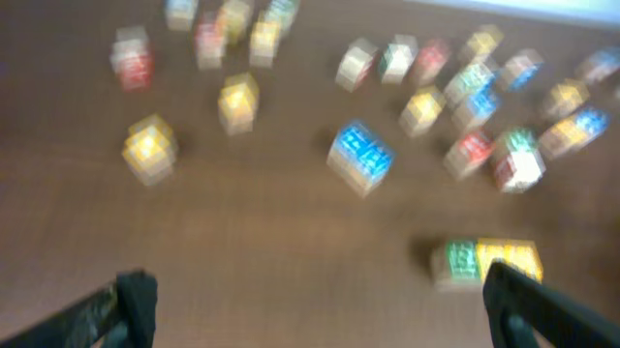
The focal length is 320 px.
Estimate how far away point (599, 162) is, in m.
0.43
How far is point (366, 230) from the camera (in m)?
0.32
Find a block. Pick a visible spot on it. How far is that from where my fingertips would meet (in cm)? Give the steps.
Where the fingertips would meet: at (307, 285), depth ≈ 9.5 cm
Block: at (360, 158), depth ≈ 33.2 cm
Forward = object depth - fingertip depth = 33.2 - 9.5 = 23.7 cm
Right of the fingertips ≈ 5.4 cm
Down from the fingertips ≈ -5.1 cm
Distance = √(forward² + right² + down²) = √(23.7² + 5.4² + (-5.1)²) = 24.8 cm
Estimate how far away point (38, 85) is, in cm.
36.0
